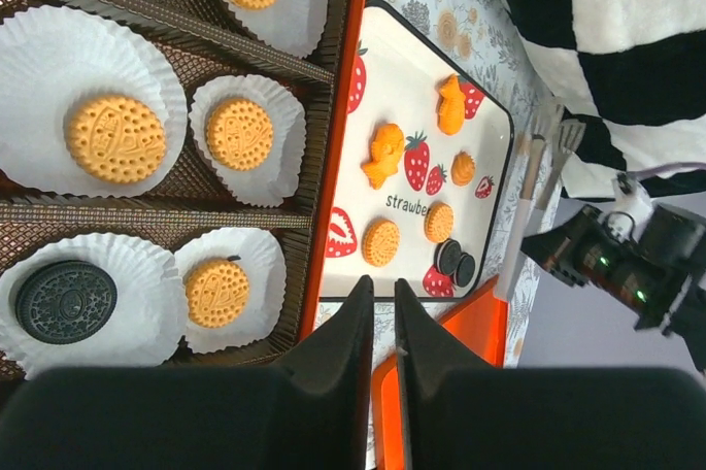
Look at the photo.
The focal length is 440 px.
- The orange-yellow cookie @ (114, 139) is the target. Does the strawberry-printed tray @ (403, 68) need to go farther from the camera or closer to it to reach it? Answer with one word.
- closer
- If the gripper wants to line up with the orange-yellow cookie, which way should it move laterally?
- left
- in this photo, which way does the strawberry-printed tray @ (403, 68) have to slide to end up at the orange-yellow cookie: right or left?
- left
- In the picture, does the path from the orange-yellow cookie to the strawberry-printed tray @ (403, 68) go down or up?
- up
